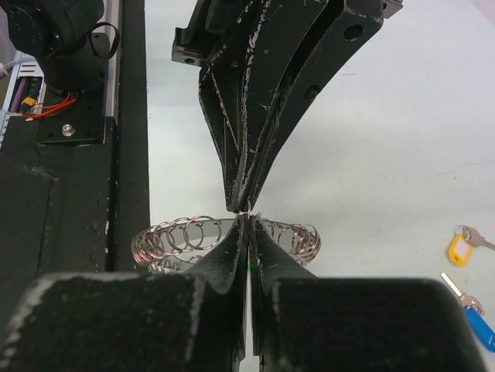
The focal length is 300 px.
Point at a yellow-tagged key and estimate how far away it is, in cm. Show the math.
Pixel: (459, 251)
Endpoints: (450, 245), (469, 254)
Span in the image = sqrt((469 - 450)^2 + (254 - 245)^2) = 21 px
True span: about 2.4 cm
Depth = focal length * true span / span in the image = 300 * 2.4 / 21 = 34.3 cm
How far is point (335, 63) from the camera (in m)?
0.136
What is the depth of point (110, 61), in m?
0.430
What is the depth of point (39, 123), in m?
0.356
